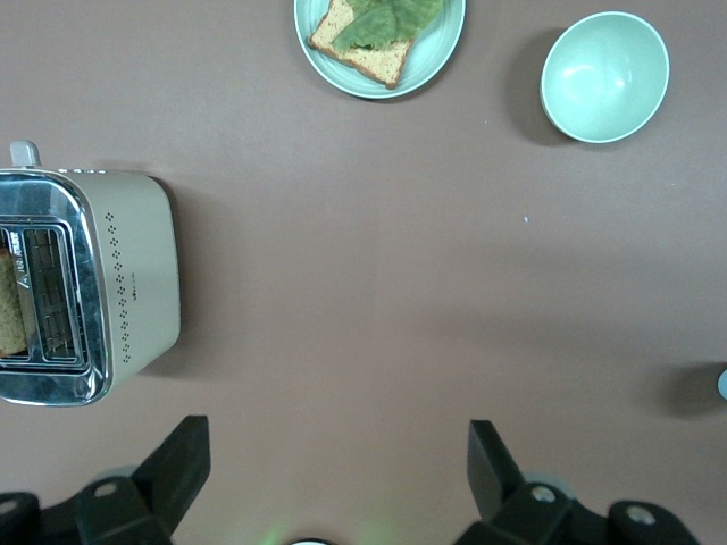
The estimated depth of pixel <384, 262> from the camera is 59.4cm.
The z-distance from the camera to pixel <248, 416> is 65.8cm.
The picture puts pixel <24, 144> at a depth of 47.1cm.
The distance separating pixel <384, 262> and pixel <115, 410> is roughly 47.3cm.
